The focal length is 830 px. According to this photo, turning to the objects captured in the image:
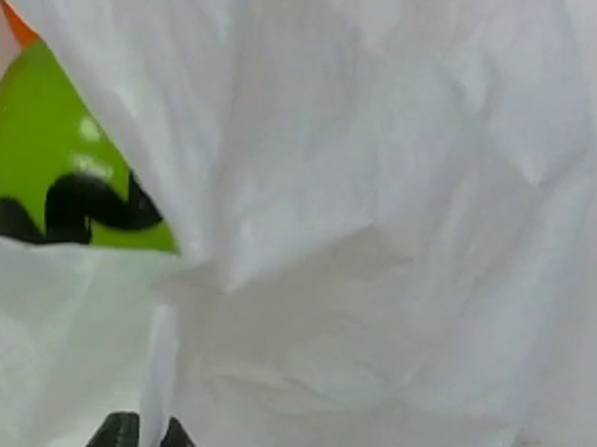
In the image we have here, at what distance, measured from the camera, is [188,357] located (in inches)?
8.56

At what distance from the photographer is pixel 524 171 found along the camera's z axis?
25.2cm

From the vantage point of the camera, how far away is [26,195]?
0.192 m

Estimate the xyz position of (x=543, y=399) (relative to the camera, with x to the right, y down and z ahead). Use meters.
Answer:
(0.066, 0.049, 0.240)

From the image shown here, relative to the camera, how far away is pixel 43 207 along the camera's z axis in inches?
7.52

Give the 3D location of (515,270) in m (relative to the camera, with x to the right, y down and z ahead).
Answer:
(0.059, 0.014, 0.244)

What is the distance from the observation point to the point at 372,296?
0.765 ft

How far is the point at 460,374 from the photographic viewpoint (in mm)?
235

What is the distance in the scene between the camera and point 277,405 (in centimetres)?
22.5

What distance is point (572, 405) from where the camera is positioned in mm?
240

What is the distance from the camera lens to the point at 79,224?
0.627ft

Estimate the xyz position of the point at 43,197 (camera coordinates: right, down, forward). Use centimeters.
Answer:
(-6.0, -0.7, 19.0)
